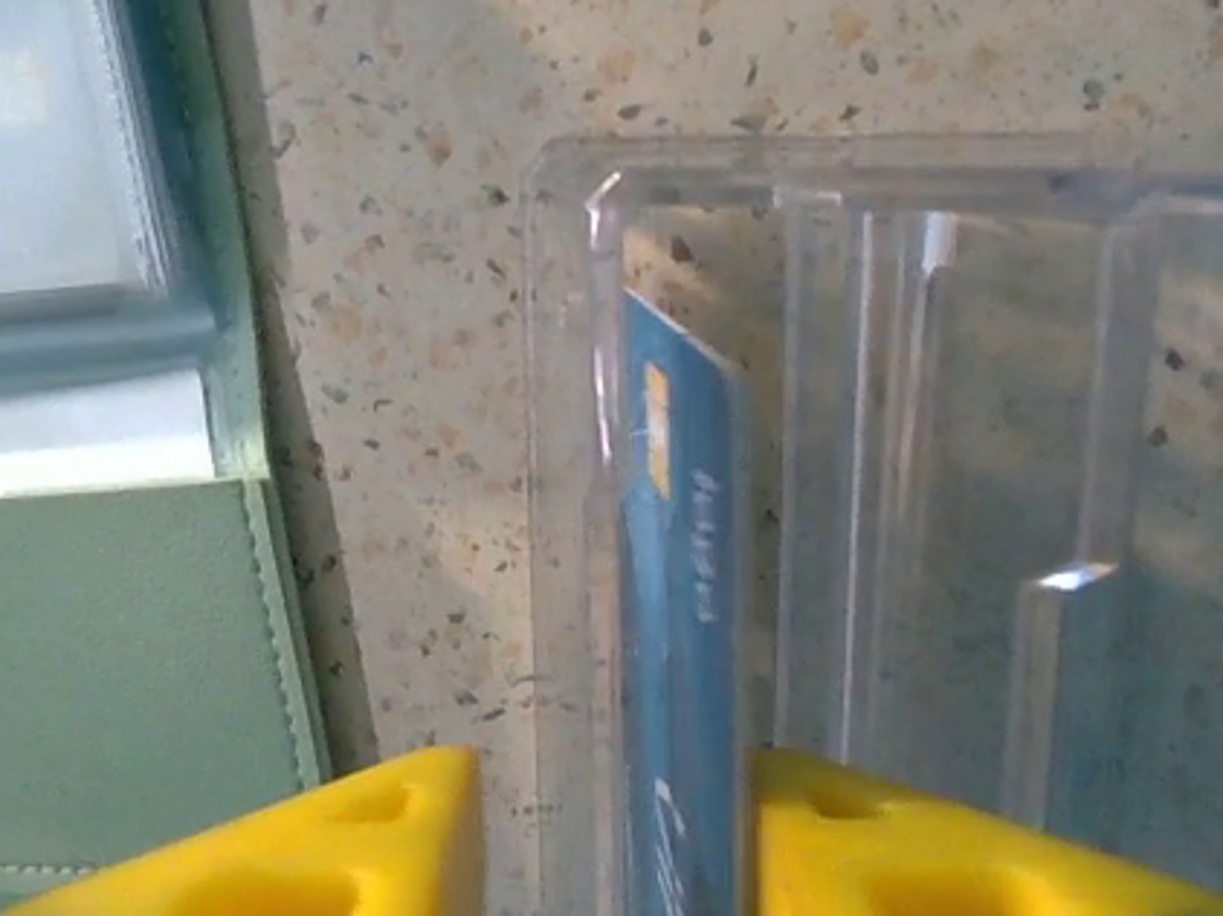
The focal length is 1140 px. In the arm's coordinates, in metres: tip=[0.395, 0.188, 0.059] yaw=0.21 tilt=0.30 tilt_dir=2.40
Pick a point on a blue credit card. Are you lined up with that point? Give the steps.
Blue credit card: at (679, 662)
Spot straight below the gripper: (672, 588)
Error right in the picture ≈ 0.007 m
Error up in the picture ≈ 0.015 m, ignoring height (the point only appears below the landing spot because of the viewpoint)
Picture right, in the arm's axes = (cos(yaw), sin(yaw)) = (cos(0.21), sin(0.21)) = (0.978, 0.208)
Picture up, in the arm's axes = (-sin(yaw), cos(yaw)) = (-0.208, 0.978)
Move = error right × picture right + error up × picture up = 0.007 × (0.978, 0.208) + 0.015 × (-0.208, 0.978) = (0.004, 0.016) m
Goal = tip + move = (0.395, 0.188) + (0.004, 0.016) = (0.399, 0.204) m
Distance to move = √(0.004² + 0.016²) = 0.016 m
Lined up (within 0.02 m)? 0.016 < 0.02, so yes
